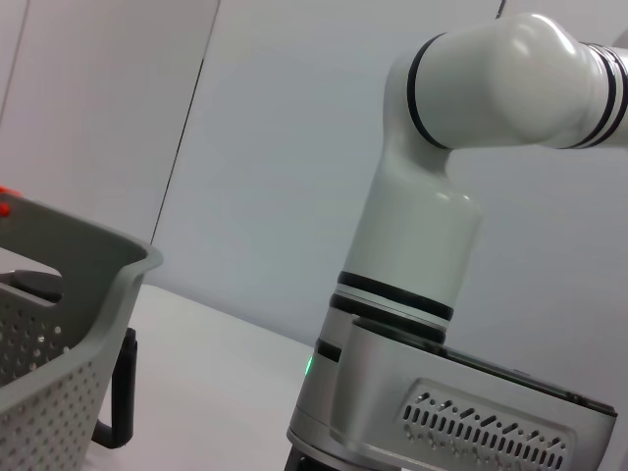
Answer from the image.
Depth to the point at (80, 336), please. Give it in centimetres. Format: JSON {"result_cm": 38.8}
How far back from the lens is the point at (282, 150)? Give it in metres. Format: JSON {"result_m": 0.896}
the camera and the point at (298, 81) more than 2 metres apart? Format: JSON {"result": false}
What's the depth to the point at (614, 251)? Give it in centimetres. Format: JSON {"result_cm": 82.8}
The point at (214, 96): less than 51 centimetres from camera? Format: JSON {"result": false}
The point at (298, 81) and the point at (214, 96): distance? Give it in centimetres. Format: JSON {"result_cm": 13.0}
